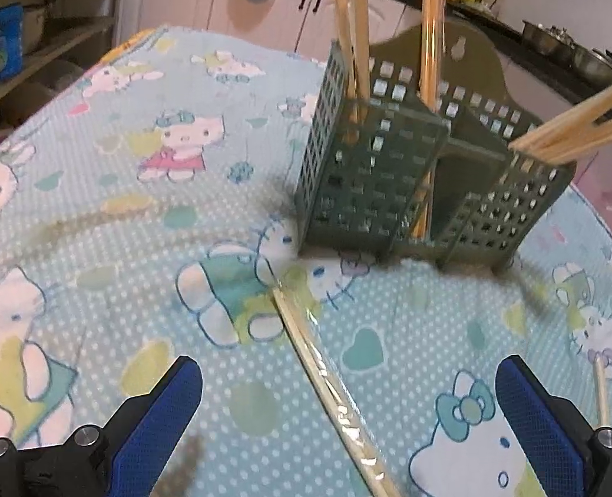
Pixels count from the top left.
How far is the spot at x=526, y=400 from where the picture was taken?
7.8 cm
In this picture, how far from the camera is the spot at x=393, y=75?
22.3 cm
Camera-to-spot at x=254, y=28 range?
133.6 cm
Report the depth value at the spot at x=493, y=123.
24.9 cm
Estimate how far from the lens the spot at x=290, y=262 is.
22.1 cm
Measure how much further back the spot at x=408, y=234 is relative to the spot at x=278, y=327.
4.9 cm
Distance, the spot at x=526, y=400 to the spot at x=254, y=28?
161.9 cm
